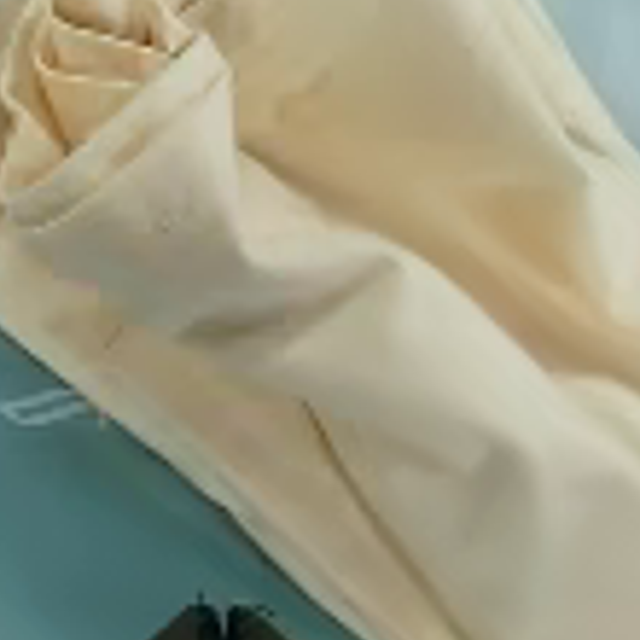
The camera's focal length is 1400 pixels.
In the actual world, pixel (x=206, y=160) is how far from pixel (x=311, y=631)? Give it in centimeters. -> 13.3cm
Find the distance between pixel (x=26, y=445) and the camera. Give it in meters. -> 0.309m
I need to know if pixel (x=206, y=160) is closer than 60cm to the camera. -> Yes
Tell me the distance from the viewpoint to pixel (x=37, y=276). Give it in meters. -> 0.312m
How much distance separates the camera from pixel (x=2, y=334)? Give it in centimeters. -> 30.8cm
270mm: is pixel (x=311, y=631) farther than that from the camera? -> Yes
